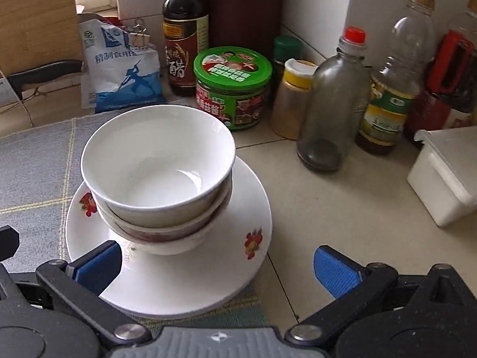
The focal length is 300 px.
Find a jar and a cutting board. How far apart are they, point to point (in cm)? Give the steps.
Jar: pixel (232, 77), depth ≈ 34.4 cm
Cutting board: pixel (9, 5), depth ≈ 32.4 cm
Gap in the image plane ≈ 36.9 cm
Depth gap = 34.4 - 32.4 = 2.0 cm
Distance = sqrt(gap in the image plane^2 + depth gap^2) = sqrt(36.9^2 + 2.0^2) = 37.0 cm
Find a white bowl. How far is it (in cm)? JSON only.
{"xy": [159, 164], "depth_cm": 23.9}
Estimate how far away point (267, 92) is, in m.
0.403
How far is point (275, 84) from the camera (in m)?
0.392
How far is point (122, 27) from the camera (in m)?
0.440
